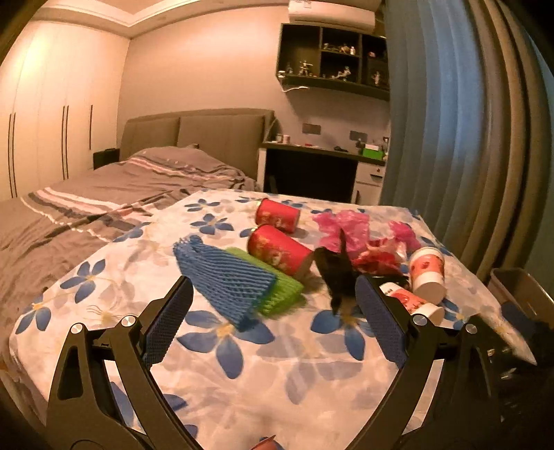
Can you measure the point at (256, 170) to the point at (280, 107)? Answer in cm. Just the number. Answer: 71.7
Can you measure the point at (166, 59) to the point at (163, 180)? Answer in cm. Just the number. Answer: 176.9
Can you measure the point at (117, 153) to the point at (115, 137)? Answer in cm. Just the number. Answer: 44.3
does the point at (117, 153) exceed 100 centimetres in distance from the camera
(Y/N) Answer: Y
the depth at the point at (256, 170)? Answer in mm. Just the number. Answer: 1742
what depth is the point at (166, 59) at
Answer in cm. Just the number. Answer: 173.9
